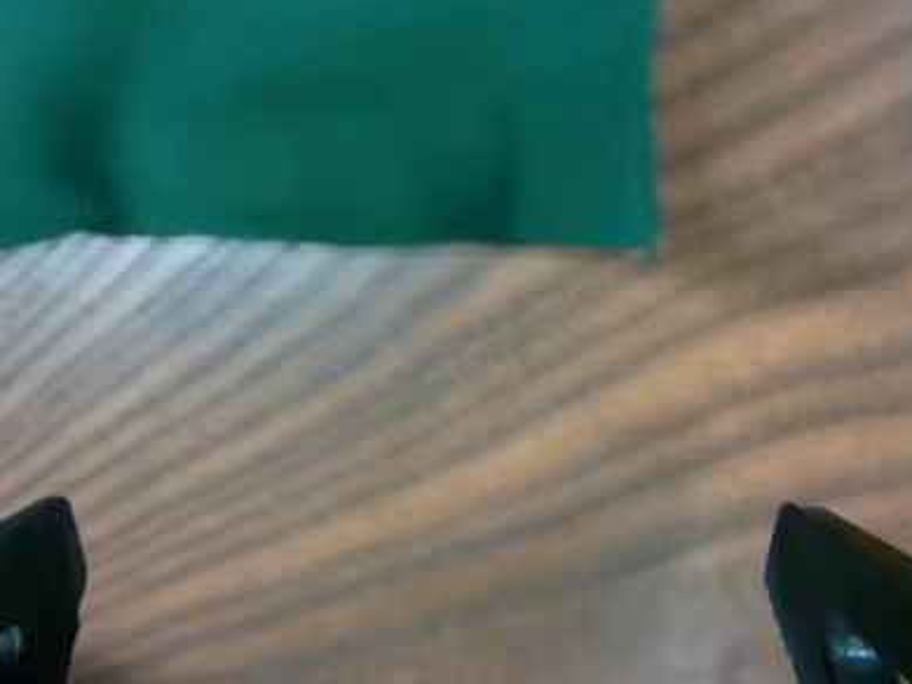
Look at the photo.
fingers to the green cloth seen at [223, 38] forward along the gripper's pointing direction (mm):
67
jaw alignment to the green cloth seen at [223, 38] (mm; positive means right and down):
-39, -51
